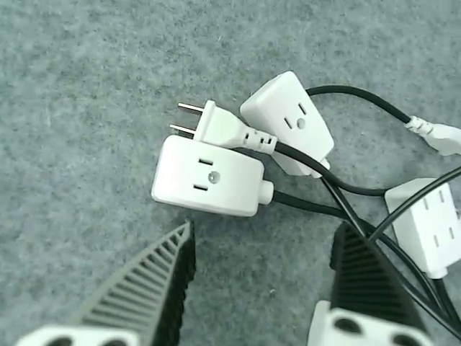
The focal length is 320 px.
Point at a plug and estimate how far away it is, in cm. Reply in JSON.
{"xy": [200, 176], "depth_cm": 14.7}
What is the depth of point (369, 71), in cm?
22.1
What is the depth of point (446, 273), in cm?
18.8
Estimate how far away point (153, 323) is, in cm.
7.7
